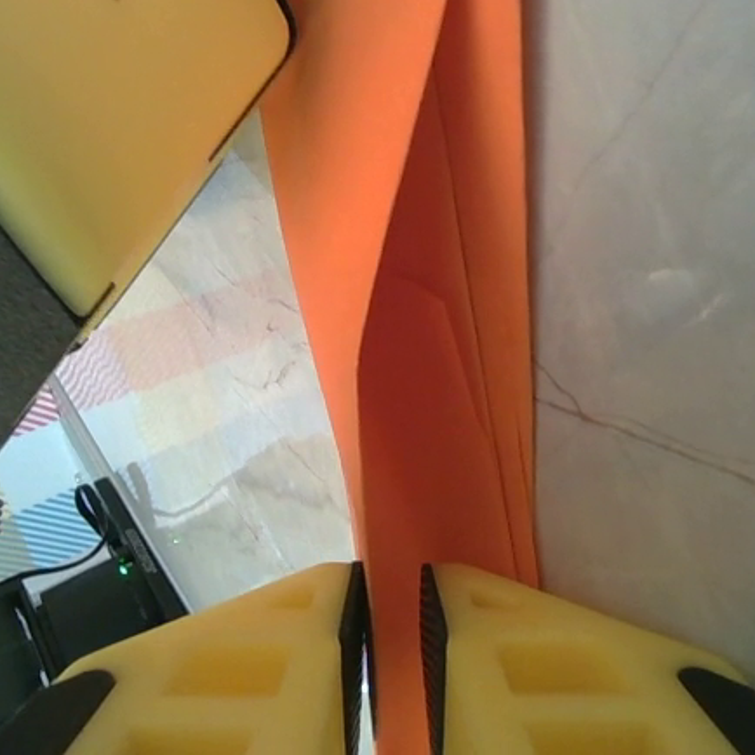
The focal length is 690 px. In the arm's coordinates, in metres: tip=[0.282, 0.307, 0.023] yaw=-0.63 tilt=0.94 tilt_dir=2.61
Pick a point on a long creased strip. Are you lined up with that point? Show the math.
Long creased strip: pixel (434, 268)
Where the gripper would land, going straight down: (392, 597)
Error right in the image ≈ -0.005 m (as if seen from straight overhead; perspective puts the point's pixel right of the landing spot)
Error up in the image ≈ 0.044 m
Image right, in the arm's axes = (cos(yaw), sin(yaw)) = (cos(-0.63), sin(-0.63)) = (0.808, -0.589)
Image up, in the arm's axes = (-sin(yaw), cos(yaw)) = (0.589, 0.808)
Move = error right × image right + error up × image up = -0.005 × (0.808, -0.589) + 0.044 × (0.589, 0.808) = (0.022, 0.038) m
Target = tip + move = (0.282, 0.307) + (0.022, 0.038) = (0.304, 0.345) m
Length of the move = √(0.022² + 0.038²) = 0.044 m
Lined up (within 0.02 m)? 0.044 ≥ 0.02, so no
